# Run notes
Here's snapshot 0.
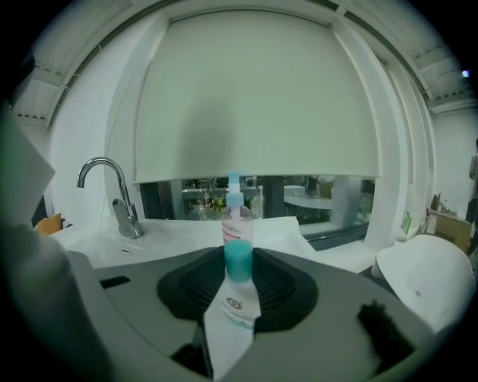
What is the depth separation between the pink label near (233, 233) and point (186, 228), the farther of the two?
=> 145mm.
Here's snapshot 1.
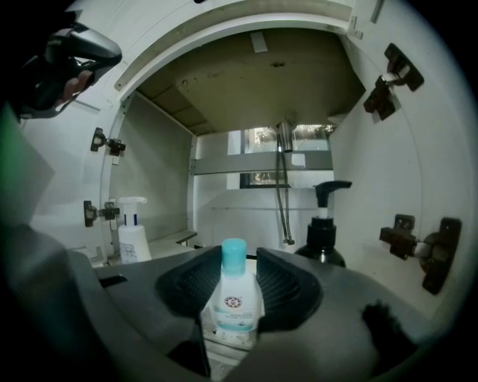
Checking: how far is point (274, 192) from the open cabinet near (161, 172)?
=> 491mm.
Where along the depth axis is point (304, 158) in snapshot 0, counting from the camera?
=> 446mm.
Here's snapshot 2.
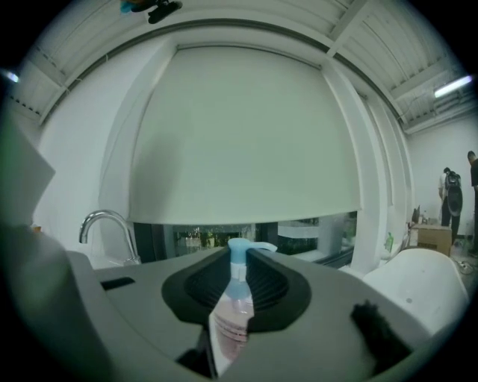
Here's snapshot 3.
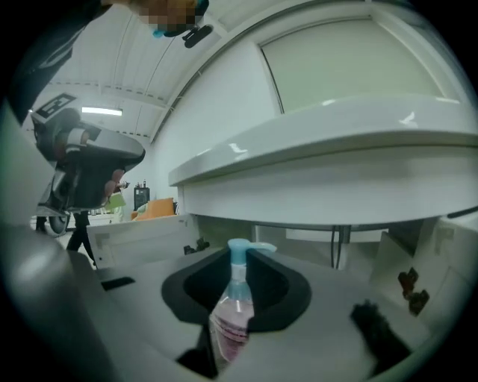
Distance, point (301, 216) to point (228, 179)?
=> 146mm.
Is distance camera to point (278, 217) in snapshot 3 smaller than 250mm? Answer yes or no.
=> Yes.
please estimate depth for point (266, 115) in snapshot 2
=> 572mm.
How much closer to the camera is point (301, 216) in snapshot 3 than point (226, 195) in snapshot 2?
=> 386mm.
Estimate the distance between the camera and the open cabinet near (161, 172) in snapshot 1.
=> 390mm.
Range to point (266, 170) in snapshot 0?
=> 459mm.
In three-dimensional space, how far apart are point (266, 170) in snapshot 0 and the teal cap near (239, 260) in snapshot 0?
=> 413mm.
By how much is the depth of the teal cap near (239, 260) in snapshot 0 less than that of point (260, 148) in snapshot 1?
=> 889mm.
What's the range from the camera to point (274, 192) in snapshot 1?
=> 494mm.
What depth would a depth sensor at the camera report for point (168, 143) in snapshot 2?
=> 511mm.
